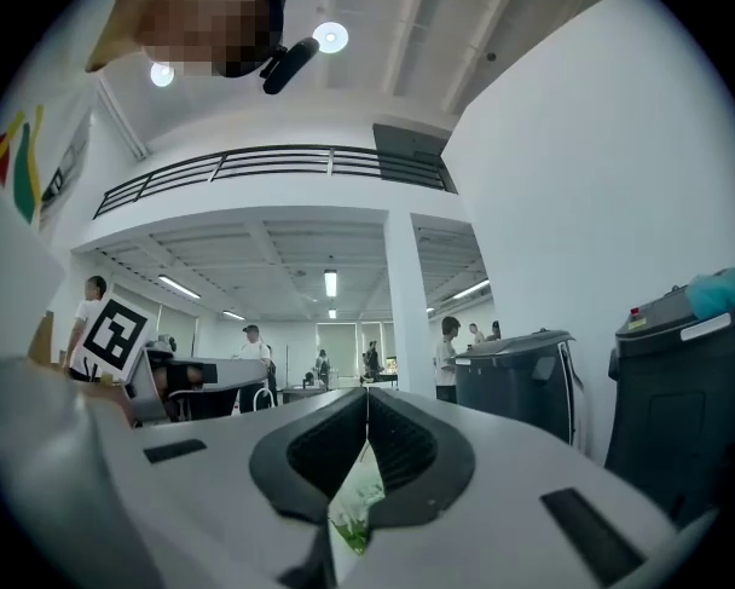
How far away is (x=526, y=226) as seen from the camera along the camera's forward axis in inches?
46.74

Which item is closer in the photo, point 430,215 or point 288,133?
point 430,215

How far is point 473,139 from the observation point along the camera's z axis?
159.9 cm

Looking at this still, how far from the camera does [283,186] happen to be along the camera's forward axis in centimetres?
157.3

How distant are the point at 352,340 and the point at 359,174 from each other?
4.24m

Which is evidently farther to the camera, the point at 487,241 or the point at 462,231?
the point at 462,231

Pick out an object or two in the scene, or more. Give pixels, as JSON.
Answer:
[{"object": "flowers", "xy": [357, 500]}]

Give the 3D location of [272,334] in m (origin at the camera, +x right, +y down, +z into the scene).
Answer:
(-2.849, 1.198, 5.053)

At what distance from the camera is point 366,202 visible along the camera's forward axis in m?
1.66

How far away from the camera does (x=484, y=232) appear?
1678 millimetres

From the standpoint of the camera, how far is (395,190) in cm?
180.0

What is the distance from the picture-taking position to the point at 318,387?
3215 millimetres

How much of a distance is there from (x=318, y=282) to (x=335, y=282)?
3.027 ft

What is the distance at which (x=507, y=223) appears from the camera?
1.38 metres

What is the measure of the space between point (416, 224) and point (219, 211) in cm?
202.0

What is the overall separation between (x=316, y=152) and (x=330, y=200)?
124.2 centimetres

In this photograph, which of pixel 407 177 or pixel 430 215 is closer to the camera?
pixel 430 215

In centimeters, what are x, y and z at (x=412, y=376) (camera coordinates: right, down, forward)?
(32.1, 58.2, 120.9)
